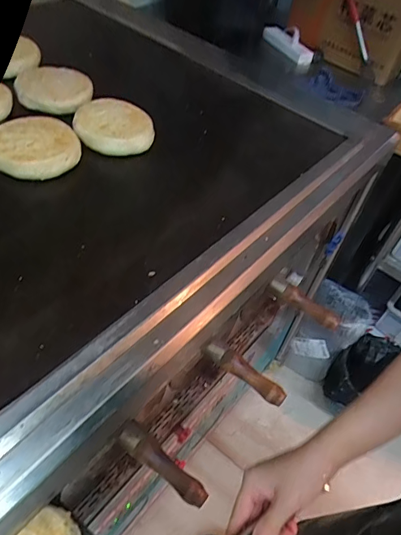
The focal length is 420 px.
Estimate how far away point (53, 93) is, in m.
0.699
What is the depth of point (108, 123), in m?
0.656
